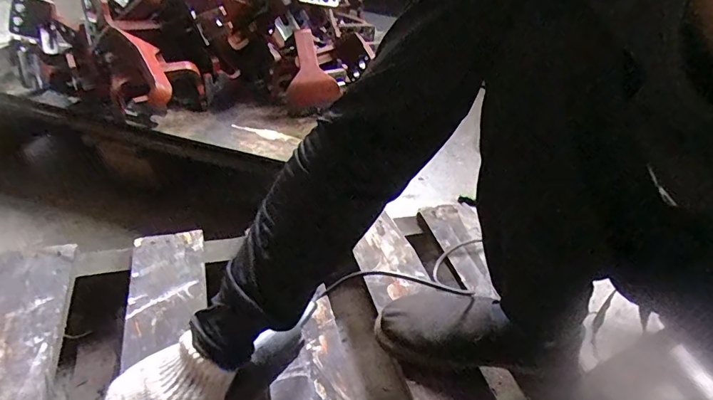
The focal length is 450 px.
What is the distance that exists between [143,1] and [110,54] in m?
0.123

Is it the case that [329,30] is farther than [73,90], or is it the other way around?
[329,30]

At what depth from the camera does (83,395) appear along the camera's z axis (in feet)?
1.996

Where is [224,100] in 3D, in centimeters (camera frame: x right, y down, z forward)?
(-27.1, -20.4, 92.1)

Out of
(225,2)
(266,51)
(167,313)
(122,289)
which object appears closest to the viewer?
(167,313)

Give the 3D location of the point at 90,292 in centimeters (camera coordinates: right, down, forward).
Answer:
(-37.5, 13.1, 63.5)

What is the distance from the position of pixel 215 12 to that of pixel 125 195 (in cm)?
40.9

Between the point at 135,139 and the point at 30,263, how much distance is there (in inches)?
11.38

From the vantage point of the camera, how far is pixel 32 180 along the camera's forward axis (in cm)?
117.6

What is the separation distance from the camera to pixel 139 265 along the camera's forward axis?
0.639 metres

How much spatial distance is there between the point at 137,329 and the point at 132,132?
425mm

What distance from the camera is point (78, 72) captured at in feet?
2.776

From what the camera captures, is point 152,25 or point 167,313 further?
point 152,25

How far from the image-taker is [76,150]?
1119 millimetres

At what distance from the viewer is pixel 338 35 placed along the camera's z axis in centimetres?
109.1

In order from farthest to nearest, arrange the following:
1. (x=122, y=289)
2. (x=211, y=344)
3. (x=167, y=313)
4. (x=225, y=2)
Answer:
1. (x=225, y=2)
2. (x=122, y=289)
3. (x=167, y=313)
4. (x=211, y=344)

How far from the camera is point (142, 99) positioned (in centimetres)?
77.5

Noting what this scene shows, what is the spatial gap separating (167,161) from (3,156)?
496 mm

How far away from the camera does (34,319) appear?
564 mm

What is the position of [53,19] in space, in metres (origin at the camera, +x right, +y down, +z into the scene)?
(-0.677, -0.403, 1.003)

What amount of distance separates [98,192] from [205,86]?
0.302 meters

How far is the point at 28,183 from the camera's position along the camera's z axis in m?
1.172

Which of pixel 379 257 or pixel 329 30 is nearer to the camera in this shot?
pixel 379 257
